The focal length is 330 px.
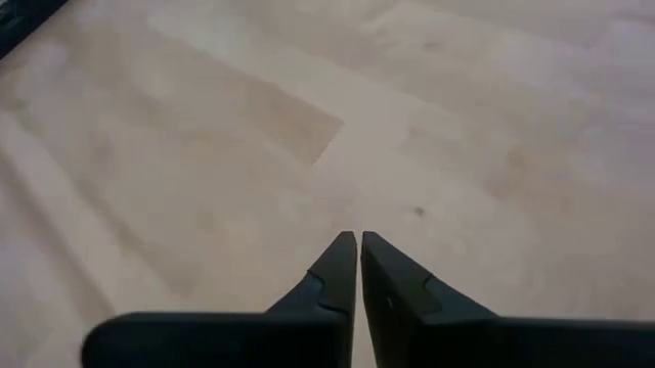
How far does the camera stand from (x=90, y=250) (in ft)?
0.991

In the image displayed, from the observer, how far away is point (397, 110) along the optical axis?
0.274 m

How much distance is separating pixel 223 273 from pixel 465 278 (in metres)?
0.175

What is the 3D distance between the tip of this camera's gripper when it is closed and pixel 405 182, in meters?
0.146

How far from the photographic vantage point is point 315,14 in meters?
0.353

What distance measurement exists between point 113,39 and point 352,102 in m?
0.378

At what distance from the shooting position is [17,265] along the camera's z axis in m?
0.320

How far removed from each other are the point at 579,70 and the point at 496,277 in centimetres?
17.2

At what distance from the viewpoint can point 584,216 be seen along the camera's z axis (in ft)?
0.671

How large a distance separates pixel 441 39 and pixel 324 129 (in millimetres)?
132

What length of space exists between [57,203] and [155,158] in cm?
11.9

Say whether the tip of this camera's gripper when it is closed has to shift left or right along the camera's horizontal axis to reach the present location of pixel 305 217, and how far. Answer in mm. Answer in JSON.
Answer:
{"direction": "left", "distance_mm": 28}

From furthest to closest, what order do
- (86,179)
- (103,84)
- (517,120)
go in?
(103,84) → (86,179) → (517,120)

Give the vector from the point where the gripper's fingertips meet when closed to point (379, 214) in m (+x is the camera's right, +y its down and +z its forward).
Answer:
(0.027, 0.002, 0.132)

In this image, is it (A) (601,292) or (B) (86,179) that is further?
(B) (86,179)

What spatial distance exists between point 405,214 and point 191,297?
0.175 m

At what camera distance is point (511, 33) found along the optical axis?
0.903 feet

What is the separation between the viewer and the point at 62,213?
33.3 cm

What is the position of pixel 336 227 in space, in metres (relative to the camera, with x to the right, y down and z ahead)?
(0.006, 0.031, 0.246)

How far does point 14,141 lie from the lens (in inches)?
16.23

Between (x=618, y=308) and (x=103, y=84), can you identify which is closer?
(x=618, y=308)

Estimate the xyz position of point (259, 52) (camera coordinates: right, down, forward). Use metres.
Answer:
(-0.073, -0.142, 0.352)

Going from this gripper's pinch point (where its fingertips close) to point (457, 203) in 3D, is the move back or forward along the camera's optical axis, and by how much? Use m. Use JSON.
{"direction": "forward", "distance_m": 0.120}

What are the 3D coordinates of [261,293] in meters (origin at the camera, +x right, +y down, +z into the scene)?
(-0.049, 0.079, 0.241)

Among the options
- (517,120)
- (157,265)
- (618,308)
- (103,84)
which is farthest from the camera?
(103,84)

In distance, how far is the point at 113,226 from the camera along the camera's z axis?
0.307m

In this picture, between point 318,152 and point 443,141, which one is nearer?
point 443,141
